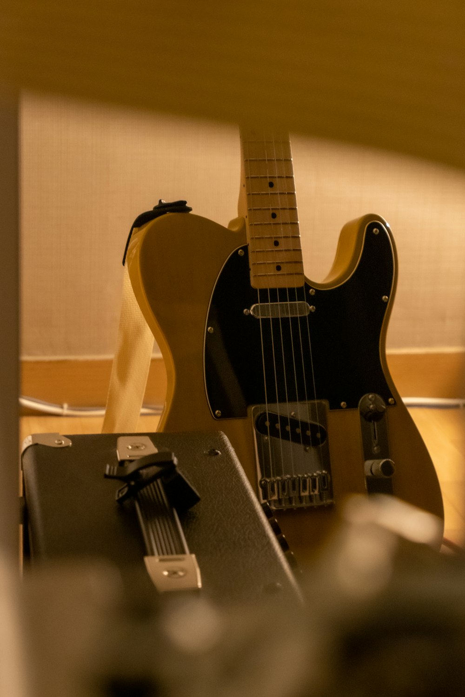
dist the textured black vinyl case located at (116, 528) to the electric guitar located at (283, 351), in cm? 39.9 centimeters
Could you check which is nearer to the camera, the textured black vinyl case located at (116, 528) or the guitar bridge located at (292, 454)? the textured black vinyl case
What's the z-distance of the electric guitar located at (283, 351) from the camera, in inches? 44.3 inches
